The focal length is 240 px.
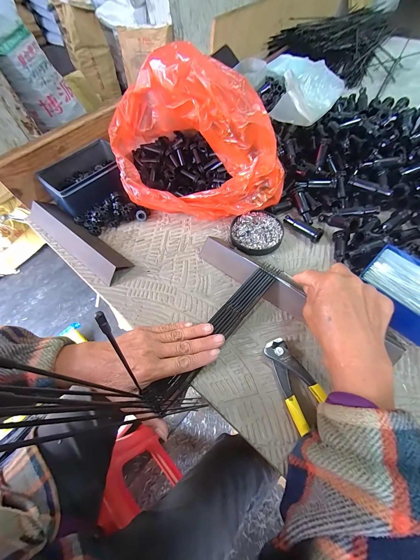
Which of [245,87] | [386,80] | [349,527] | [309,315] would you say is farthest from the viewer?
[386,80]

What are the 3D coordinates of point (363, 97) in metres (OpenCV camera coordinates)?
(0.311, -0.370, 0.488)

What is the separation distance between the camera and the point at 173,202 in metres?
0.405

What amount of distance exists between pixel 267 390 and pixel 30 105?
2600mm

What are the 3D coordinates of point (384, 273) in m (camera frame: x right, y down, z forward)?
(0.221, -0.008, 0.305)

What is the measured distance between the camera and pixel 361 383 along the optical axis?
19.5 cm

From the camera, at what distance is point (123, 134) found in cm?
41.2

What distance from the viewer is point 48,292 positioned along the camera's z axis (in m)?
1.384

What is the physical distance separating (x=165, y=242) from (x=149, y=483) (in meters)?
0.931

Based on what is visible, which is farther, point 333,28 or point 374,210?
point 333,28

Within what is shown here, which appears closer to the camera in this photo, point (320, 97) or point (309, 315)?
point (309, 315)

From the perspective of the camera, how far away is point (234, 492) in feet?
1.234

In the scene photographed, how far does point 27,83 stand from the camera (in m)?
1.711

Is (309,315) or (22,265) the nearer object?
(309,315)

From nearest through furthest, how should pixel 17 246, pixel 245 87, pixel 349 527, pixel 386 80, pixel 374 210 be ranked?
pixel 349 527 < pixel 245 87 < pixel 374 210 < pixel 386 80 < pixel 17 246

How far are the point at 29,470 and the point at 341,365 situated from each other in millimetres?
515

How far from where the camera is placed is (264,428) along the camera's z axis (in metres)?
0.256

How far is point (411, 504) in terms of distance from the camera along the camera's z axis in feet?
0.503

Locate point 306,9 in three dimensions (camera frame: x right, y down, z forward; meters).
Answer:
(0.304, -0.852, 0.759)

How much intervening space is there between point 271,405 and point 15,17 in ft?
8.409

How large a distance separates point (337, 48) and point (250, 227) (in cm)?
69.8

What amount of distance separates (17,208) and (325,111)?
5.392 ft

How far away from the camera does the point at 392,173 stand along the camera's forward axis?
40.2 cm
